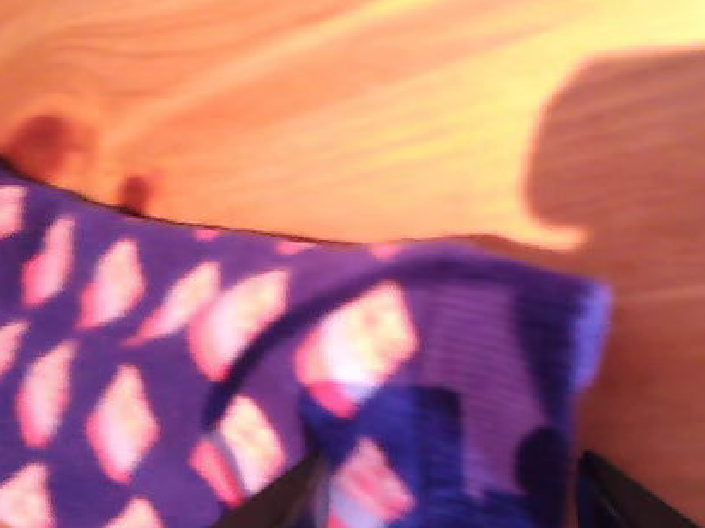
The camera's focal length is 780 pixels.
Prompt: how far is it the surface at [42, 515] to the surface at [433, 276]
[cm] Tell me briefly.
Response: I'd say 12.5 centimeters.

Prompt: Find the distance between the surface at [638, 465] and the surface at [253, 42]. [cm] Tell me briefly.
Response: Approximately 11.8 centimeters.

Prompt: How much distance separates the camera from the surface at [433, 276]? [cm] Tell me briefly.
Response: 13.3 centimeters, roughly.

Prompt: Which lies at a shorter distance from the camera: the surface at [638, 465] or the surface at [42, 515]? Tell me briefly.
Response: The surface at [638, 465], it seems.

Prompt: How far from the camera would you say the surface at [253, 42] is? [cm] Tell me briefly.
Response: 17.5 centimeters or so.

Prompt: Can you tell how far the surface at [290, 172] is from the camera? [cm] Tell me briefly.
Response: Around 17.2 centimeters.

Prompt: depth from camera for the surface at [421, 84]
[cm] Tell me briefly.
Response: It's 15.0 centimeters away.

